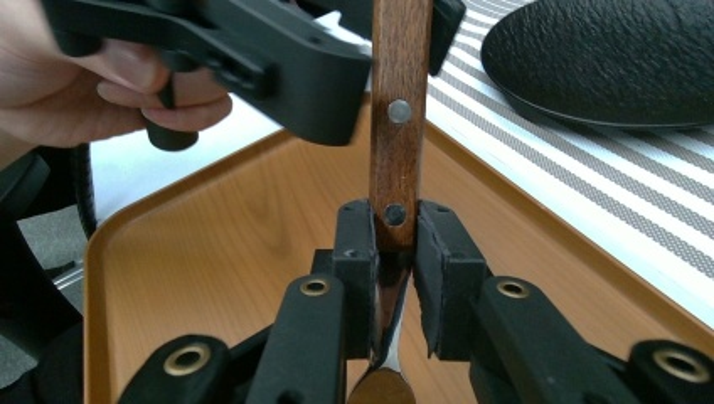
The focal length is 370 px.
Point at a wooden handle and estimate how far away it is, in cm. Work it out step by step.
Location: (393, 132)
Edge pixels: (373, 123), (423, 126)
Apparent span = √((423 − 373)² + (126 − 123)²) = 50 px
Real span ≈ 1.2 cm
Distance from the camera = focal length × real span ÷ apparent span = 370 × 1.2 ÷ 50 = 8.9 cm
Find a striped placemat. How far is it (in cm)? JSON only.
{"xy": [623, 180], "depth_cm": 23.2}
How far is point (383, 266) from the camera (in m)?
0.091
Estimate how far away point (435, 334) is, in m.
0.075
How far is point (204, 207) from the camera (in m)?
0.286
